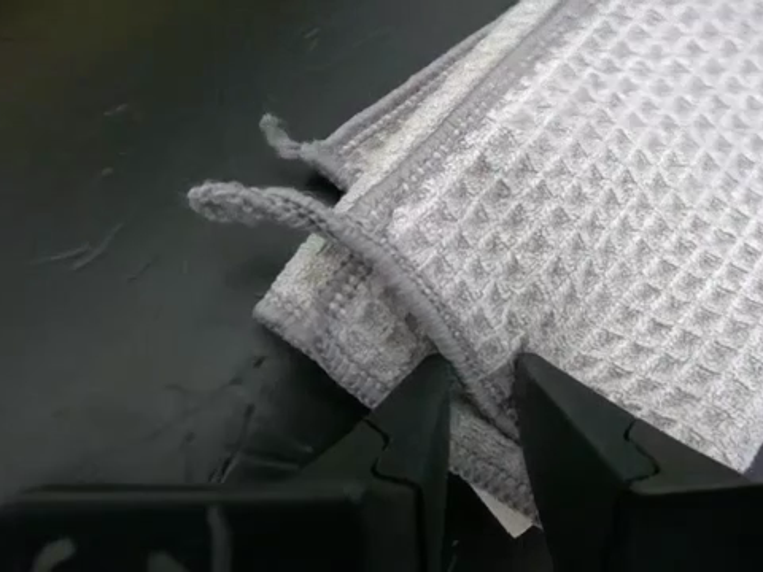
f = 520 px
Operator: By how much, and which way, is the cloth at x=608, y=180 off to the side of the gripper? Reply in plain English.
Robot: The arm's lateral step to align the jaws with the cloth at x=608, y=180 is 3.3 cm right.
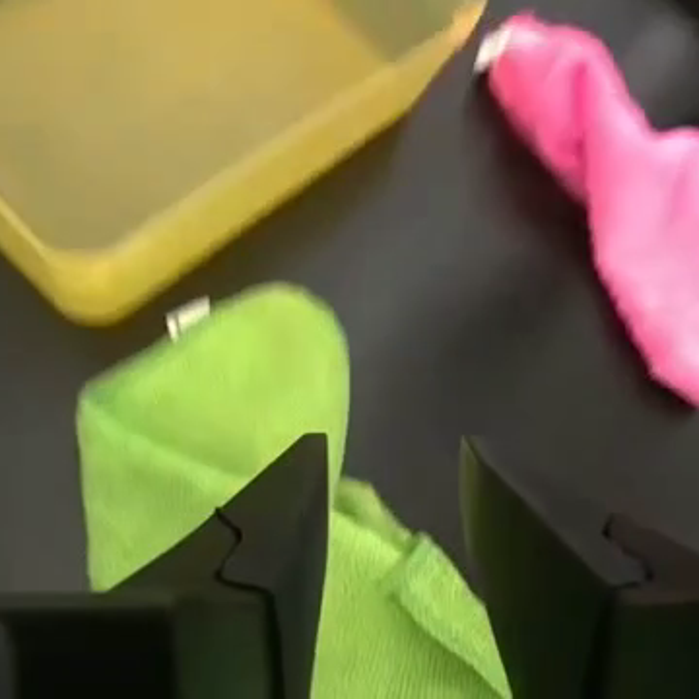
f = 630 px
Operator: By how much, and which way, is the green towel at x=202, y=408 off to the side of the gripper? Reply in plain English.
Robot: The arm's lateral step to align the jaws with the green towel at x=202, y=408 is 6.6 cm left.
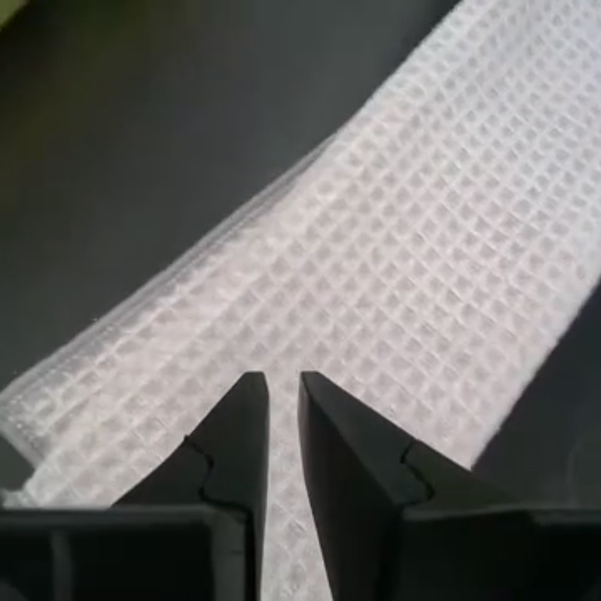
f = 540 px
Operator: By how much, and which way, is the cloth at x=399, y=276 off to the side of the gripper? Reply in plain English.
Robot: The arm's lateral step to align the jaws with the cloth at x=399, y=276 is 4.2 cm right.
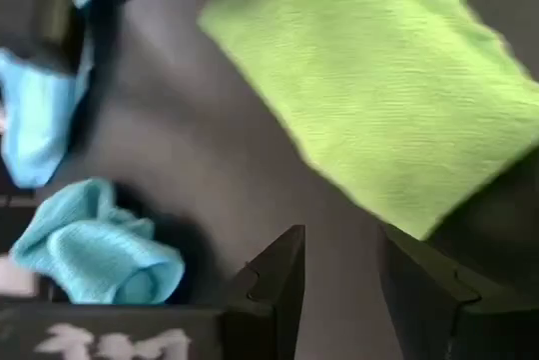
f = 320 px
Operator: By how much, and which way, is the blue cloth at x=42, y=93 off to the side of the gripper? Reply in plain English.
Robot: The arm's lateral step to align the jaws with the blue cloth at x=42, y=93 is 28.7 cm left.
